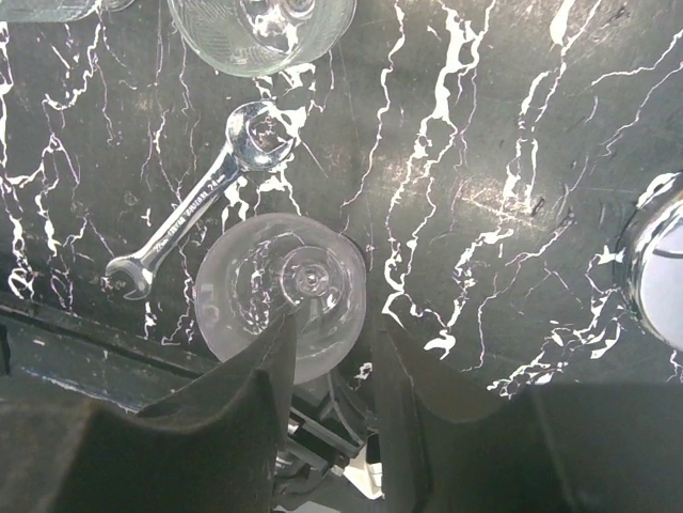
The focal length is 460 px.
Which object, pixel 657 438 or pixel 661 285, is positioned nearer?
pixel 657 438

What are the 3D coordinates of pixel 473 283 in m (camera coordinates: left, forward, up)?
(-0.100, 0.351, -0.021)

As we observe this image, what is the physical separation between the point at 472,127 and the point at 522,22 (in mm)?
65

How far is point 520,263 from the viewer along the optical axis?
0.34m

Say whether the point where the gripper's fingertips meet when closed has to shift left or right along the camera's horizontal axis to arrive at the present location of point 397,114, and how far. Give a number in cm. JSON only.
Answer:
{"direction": "right", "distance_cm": 3.9}

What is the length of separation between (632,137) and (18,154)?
453 mm

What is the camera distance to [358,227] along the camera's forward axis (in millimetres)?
348

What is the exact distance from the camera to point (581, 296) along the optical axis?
0.34m

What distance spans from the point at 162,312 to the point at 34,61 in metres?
0.22

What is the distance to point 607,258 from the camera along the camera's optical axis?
0.32 metres

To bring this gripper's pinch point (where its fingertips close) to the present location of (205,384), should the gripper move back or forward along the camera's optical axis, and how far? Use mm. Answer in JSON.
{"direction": "back", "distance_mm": 64}

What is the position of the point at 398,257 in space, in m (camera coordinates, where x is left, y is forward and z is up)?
(-0.043, 0.352, 0.000)

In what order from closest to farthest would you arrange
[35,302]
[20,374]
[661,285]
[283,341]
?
[283,341], [661,285], [35,302], [20,374]

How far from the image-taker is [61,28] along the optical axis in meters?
0.32

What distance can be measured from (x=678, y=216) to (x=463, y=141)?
0.457 feet

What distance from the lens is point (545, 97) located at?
28.5 centimetres

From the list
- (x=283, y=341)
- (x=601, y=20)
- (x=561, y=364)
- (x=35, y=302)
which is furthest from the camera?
(x=35, y=302)

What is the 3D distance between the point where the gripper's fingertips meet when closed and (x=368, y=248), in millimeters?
208

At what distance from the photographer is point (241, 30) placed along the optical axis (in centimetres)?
23.3

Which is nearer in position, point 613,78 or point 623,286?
point 613,78

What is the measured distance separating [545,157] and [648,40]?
82mm

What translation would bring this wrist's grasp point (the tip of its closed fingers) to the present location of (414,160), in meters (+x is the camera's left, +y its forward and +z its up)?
(-0.052, 0.168, 0.086)

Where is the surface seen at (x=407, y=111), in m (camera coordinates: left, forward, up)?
(-0.043, 0.304, 0.095)

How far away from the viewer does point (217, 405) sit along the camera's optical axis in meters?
0.07

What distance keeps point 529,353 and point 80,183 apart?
1.277ft

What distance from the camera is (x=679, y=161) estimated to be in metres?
0.29

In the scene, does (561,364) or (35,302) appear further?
(35,302)
